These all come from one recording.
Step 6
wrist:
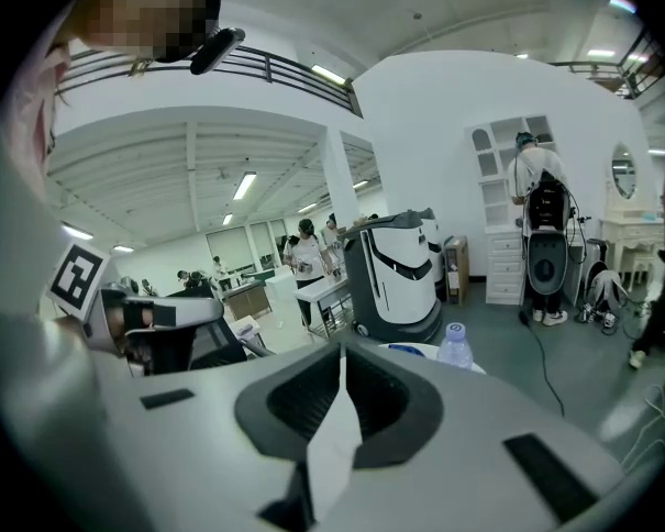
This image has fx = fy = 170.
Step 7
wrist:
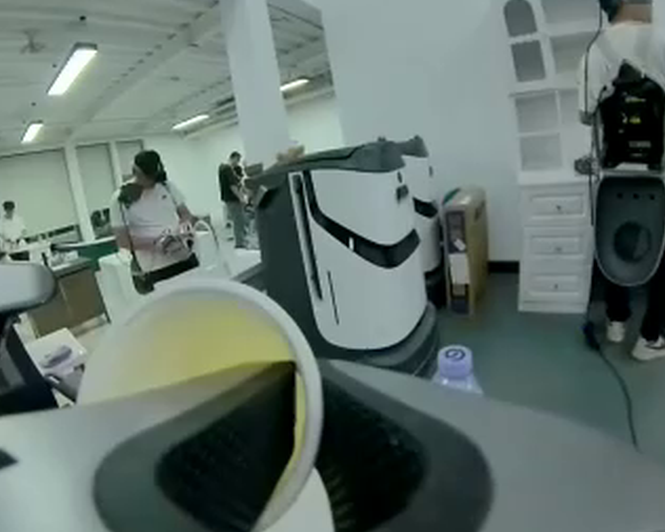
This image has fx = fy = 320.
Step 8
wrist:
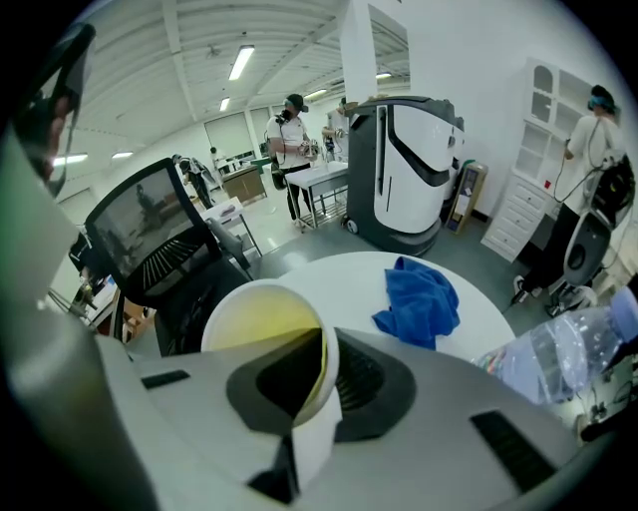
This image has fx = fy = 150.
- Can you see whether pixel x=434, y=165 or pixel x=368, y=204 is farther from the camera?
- Pixel x=368, y=204, it's more distant.
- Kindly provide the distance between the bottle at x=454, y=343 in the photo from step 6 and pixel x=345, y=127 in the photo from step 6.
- Somewhere around 2.58 m.
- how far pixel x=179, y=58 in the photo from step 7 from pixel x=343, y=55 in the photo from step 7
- I'd say 1.89 m.
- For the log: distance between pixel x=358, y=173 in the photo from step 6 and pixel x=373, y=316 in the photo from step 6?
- It comes to 3.84 m.
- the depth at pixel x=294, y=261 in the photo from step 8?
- About 1.21 m from the camera.
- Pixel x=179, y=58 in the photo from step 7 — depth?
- Maybe 2.66 m.
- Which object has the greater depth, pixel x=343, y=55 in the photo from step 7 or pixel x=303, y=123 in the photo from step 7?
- Pixel x=303, y=123 in the photo from step 7, I'd say.
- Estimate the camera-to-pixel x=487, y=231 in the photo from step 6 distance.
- Roughly 1.17 m.
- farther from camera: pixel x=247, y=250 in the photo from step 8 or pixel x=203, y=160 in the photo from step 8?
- Pixel x=203, y=160 in the photo from step 8 is further.
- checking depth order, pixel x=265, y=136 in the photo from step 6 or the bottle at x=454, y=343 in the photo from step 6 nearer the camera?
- That would be the bottle at x=454, y=343 in the photo from step 6.
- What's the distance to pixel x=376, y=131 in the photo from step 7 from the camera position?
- I'd estimate 2.30 m.
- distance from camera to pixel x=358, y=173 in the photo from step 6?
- The camera is 3.92 m from pixel x=358, y=173 in the photo from step 6.
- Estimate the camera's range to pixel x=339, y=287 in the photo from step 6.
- Maybe 1.77 m.
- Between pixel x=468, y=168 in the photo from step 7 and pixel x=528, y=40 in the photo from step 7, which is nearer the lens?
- pixel x=528, y=40 in the photo from step 7
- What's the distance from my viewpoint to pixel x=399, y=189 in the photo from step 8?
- Around 0.81 m.
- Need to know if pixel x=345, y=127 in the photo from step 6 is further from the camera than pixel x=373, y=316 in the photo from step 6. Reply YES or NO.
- YES.
